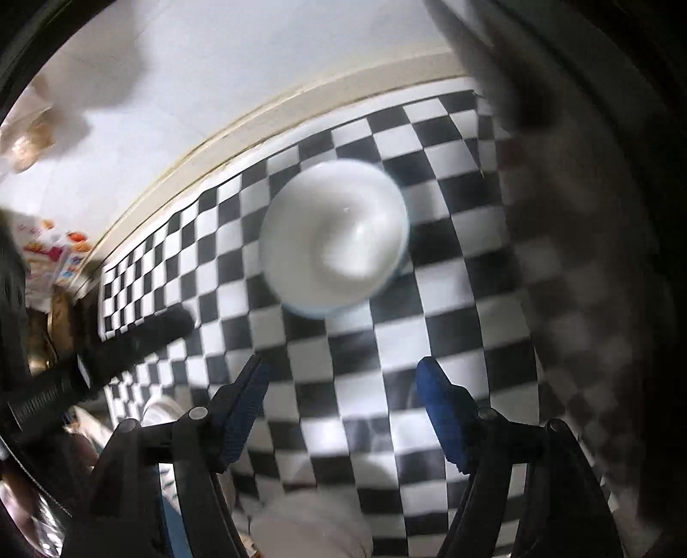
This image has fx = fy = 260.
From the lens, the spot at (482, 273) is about 18 centimeters away.
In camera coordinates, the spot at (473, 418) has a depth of 7 centimeters.
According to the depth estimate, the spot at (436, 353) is 19 centimeters from the camera.
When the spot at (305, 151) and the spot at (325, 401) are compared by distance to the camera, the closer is the spot at (325, 401).
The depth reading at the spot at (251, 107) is 25 centimeters.
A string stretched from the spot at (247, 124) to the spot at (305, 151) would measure 9 centimeters.
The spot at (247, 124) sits 26 centimeters from the camera.
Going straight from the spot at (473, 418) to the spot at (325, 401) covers 17 centimeters.
